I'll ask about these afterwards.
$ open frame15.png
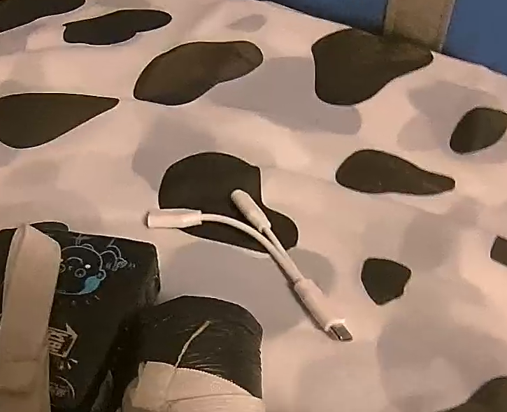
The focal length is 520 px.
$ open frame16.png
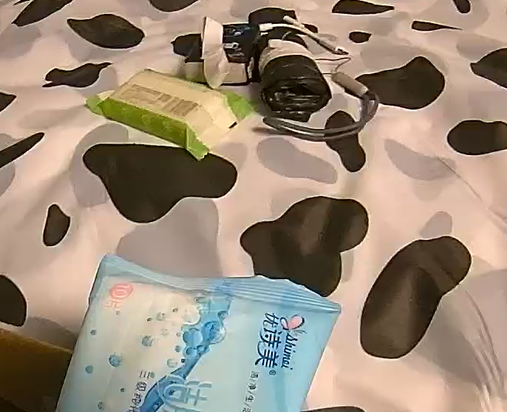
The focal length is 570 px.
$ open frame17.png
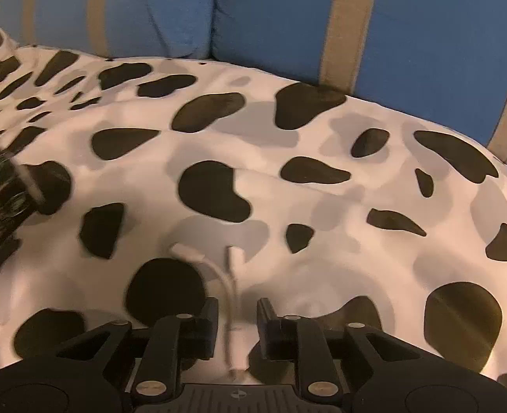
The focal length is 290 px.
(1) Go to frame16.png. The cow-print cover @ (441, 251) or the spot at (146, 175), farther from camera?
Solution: spot at (146, 175)
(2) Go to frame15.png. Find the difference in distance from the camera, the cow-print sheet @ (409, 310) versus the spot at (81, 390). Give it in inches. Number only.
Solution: 2.4
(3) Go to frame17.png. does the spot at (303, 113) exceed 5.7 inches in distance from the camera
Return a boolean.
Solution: true
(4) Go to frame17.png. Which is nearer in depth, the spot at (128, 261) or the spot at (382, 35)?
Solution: spot at (128, 261)
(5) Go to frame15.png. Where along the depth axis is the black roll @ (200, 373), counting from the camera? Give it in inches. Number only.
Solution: 4.5
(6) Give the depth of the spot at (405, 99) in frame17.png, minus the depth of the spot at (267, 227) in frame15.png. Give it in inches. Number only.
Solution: 2.4
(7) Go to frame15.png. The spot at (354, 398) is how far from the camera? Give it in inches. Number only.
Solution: 6.6
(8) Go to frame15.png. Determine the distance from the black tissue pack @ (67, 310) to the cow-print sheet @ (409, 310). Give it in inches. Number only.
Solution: 5.0
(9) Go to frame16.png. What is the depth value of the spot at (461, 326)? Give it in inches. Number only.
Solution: 11.0
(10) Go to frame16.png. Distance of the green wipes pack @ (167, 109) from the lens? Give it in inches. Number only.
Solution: 15.6
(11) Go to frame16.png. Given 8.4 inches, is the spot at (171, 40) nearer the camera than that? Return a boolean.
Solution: false
